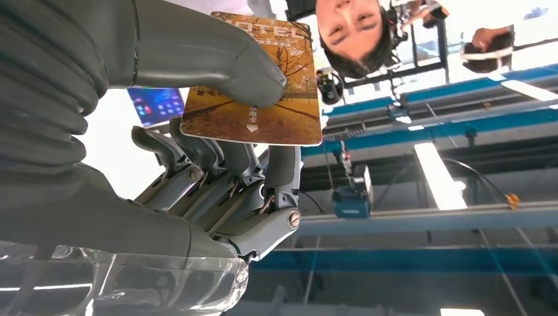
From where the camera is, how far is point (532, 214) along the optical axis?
69.76 inches

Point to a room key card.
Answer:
(284,123)

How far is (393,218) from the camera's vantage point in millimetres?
2098

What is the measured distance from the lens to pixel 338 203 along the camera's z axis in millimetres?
2116

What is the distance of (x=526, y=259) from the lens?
1804 millimetres

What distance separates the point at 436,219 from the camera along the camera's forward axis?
78.29 inches
